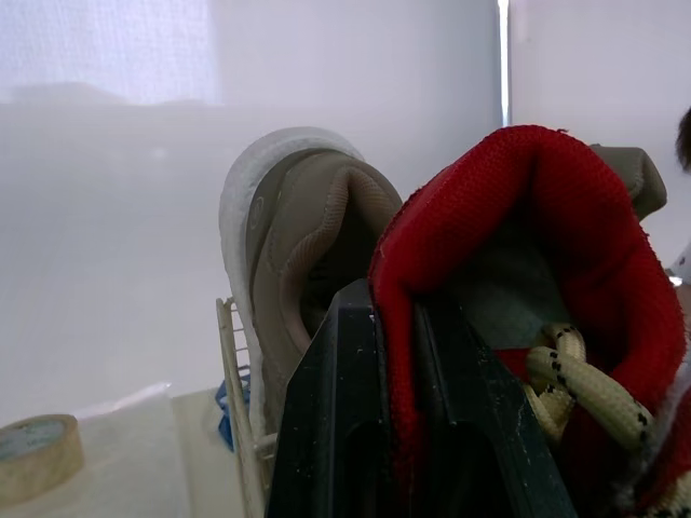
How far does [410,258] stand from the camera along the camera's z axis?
7.1cm

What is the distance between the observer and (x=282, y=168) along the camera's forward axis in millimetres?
184

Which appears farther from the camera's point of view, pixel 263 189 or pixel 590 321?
pixel 263 189

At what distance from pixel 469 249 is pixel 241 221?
151mm

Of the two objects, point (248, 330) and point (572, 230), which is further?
point (248, 330)

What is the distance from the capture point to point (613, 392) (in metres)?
0.060

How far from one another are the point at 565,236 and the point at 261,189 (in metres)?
0.141

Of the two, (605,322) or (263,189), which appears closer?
(605,322)

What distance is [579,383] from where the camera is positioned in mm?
63

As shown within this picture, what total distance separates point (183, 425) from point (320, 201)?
47.2 cm

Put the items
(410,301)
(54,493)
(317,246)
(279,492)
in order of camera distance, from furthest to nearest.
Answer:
1. (54,493)
2. (317,246)
3. (410,301)
4. (279,492)

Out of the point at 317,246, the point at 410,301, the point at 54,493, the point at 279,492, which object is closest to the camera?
the point at 279,492

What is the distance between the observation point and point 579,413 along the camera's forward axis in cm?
6.7

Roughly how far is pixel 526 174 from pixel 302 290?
0.381 feet

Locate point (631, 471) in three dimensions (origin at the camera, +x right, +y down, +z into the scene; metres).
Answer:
(0.041, 0.031, 0.060)

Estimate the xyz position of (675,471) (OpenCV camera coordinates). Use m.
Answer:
(0.045, 0.029, 0.058)

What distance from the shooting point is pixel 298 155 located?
7.28 inches

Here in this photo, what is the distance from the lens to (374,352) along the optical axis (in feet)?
0.208

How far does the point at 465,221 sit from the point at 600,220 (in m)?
0.022

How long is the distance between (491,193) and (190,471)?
1.561 feet

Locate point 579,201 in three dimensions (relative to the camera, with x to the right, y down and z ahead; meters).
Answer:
(0.037, -0.009, 0.068)

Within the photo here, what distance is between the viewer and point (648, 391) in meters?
0.061

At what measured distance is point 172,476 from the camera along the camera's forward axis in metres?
0.431
